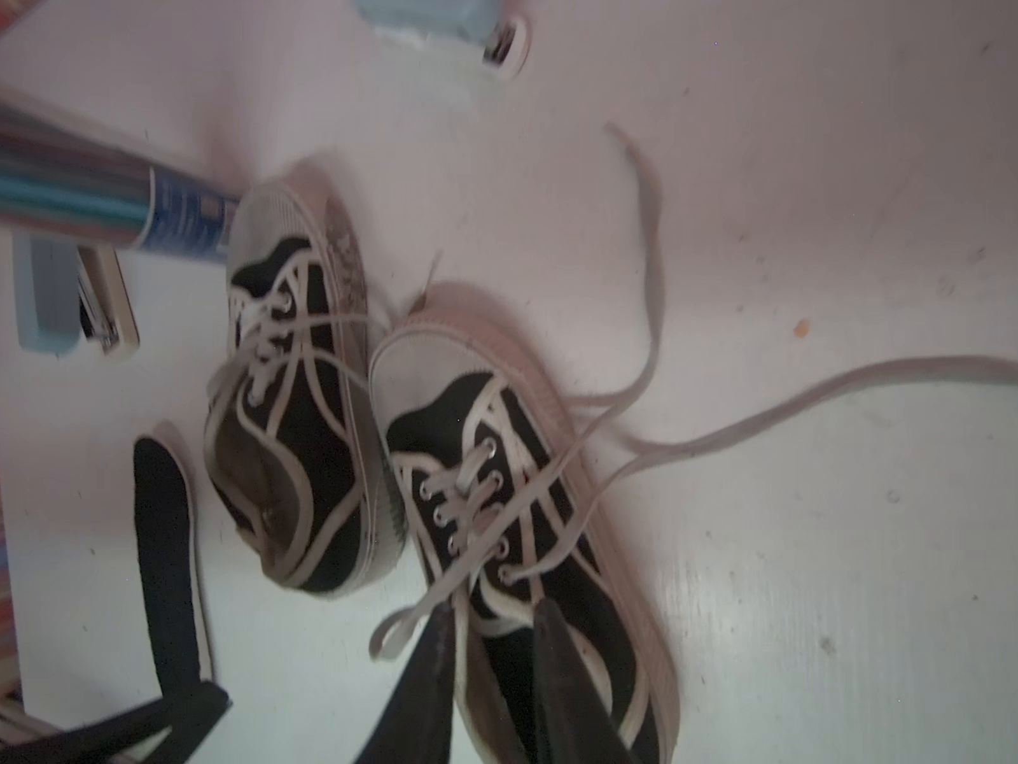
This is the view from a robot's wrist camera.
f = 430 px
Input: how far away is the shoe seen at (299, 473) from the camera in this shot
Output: approx. 22.7 cm
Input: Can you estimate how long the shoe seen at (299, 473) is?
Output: approx. 23.7 cm
